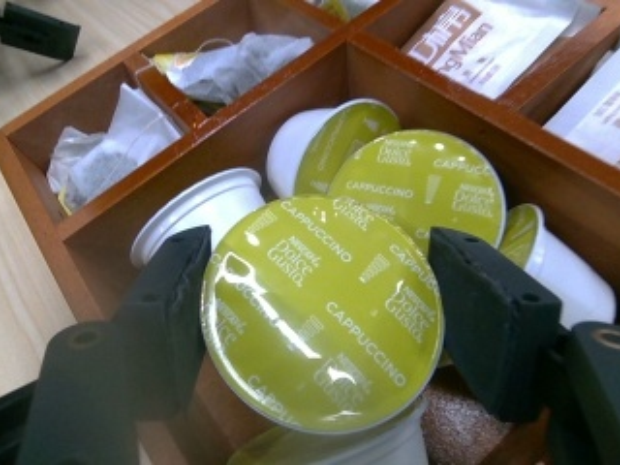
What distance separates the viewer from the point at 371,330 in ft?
0.272

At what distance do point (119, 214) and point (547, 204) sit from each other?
0.428ft

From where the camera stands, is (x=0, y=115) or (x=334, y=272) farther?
(x=0, y=115)

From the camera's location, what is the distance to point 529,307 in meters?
0.069

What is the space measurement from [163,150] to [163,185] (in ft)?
0.039

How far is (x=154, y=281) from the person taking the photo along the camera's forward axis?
7.5 cm

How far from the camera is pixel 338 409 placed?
0.076 metres

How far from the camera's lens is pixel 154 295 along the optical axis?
71mm

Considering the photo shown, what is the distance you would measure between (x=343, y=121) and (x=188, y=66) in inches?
2.69

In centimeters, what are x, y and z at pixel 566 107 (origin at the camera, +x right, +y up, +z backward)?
(7.9, 3.9, -13.5)

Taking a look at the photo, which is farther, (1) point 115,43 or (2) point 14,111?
(1) point 115,43

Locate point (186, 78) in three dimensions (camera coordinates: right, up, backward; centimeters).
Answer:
(-4.6, 5.7, -15.3)

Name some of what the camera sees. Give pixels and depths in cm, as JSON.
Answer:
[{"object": "green-lidded capsule", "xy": [322, 310], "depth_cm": 8.3}]

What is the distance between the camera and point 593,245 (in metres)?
0.121

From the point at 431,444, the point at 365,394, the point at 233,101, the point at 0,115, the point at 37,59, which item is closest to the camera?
the point at 365,394

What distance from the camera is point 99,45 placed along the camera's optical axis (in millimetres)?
265

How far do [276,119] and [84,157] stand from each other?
80 millimetres

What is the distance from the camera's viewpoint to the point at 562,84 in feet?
0.442
